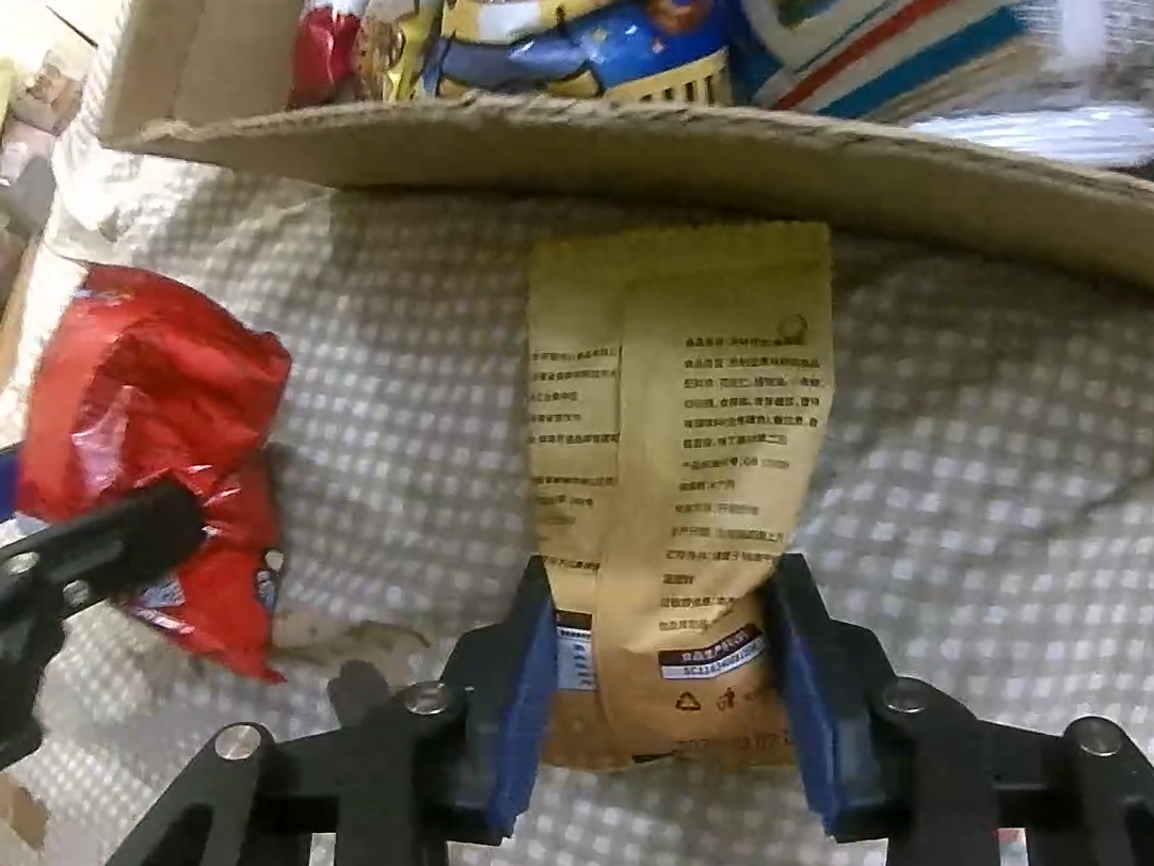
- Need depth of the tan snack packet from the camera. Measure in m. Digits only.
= 0.100
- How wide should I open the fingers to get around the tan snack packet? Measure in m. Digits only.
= 0.044
